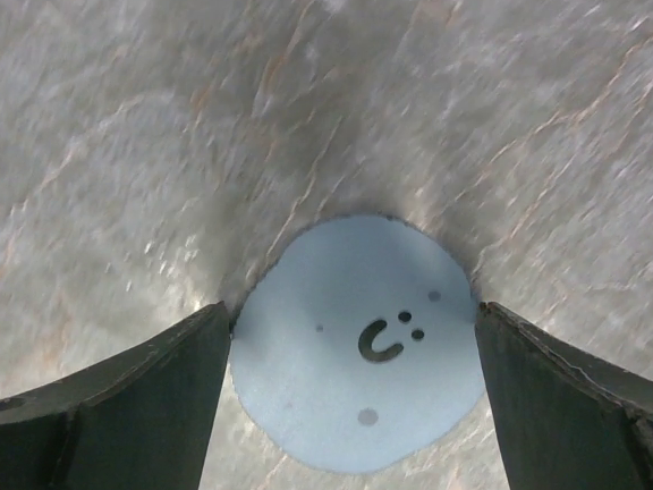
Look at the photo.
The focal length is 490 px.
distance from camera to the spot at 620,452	0.065 m.
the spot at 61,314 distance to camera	0.157 m.
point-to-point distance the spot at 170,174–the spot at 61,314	0.058 m.
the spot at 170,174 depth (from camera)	0.145 m.
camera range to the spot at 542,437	0.094 m.
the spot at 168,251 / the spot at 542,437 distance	0.113 m.
